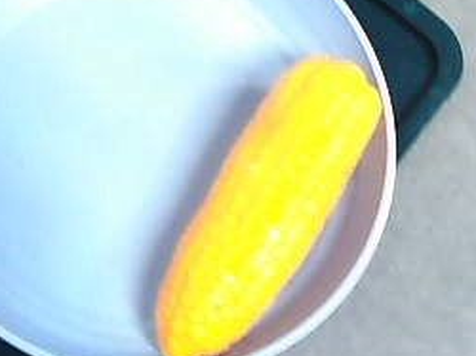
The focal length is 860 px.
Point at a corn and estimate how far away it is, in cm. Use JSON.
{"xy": [284, 172], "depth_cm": 33.3}
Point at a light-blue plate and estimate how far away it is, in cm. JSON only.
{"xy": [82, 65], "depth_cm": 37.3}
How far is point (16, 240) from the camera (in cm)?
35.3
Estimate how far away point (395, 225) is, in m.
0.38
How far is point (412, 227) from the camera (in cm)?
38.4
